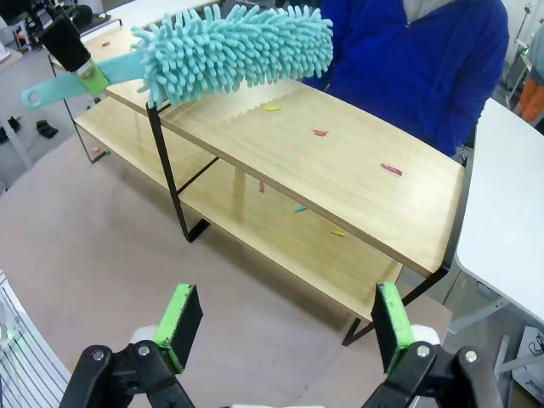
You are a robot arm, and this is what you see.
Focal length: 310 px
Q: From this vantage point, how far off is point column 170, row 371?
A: The picture puts point column 170, row 371 at a depth of 8.7 cm.
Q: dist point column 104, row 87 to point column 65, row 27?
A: The 3D distance between point column 104, row 87 and point column 65, row 27 comes to 9.2 cm.
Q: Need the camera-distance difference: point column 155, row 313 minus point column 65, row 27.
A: Along the optical axis, point column 155, row 313 is offset behind point column 65, row 27 by 38.6 cm.
